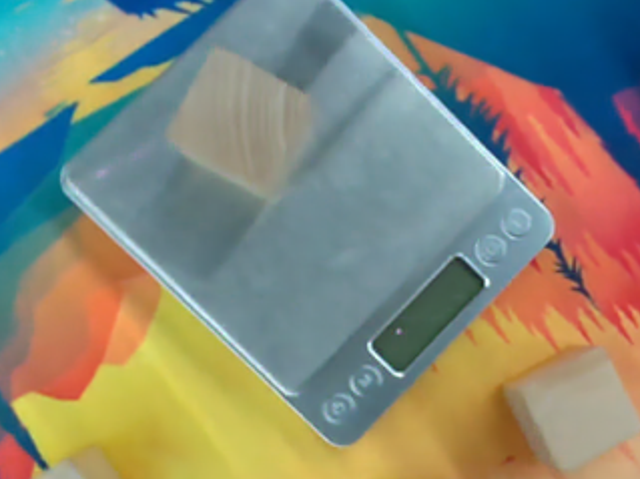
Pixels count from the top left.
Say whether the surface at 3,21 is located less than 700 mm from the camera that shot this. yes
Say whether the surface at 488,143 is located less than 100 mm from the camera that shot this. no
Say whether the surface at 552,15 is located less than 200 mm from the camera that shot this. no
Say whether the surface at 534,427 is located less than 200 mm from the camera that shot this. no
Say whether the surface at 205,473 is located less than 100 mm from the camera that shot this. no
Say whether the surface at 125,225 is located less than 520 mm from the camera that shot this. yes
